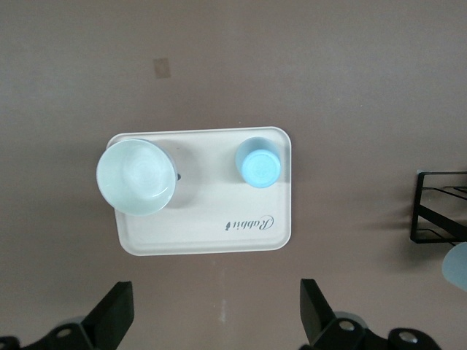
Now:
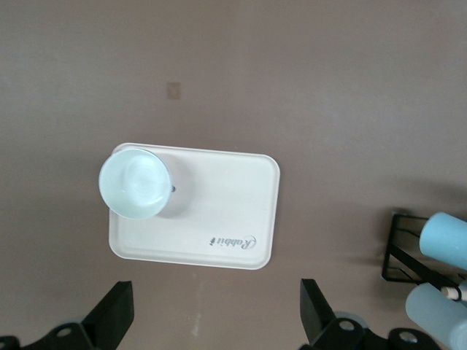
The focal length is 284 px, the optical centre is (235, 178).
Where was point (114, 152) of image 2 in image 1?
[109, 145]
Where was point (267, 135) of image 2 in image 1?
[272, 104]
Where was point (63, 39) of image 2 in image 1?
[28, 25]
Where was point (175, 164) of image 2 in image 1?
[176, 150]
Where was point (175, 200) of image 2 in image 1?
[182, 188]
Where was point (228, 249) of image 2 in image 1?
[245, 231]
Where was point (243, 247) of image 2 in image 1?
[261, 228]
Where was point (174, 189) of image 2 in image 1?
[179, 177]
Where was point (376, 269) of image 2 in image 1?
[404, 232]
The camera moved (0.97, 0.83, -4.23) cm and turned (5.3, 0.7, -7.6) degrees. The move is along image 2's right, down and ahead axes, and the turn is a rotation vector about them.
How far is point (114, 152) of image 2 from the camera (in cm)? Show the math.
Match in image 1: (109, 145)
Lens distortion: small
With the camera's turn undone = (109, 145) rotated by (-5.3, -0.7, 7.6) degrees = (110, 155)
Disparity in x = 110 - 114 = -4 px, too small to triangulate
Depth: about 51.4 cm
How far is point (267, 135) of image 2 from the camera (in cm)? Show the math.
Match in image 1: (272, 104)
Lens distortion: small
With the camera's turn undone = (272, 104) rotated by (-5.3, -0.7, 7.6) degrees = (275, 137)
Disparity in x = 275 - 267 = 8 px, too small to triangulate
Depth: about 51.0 cm
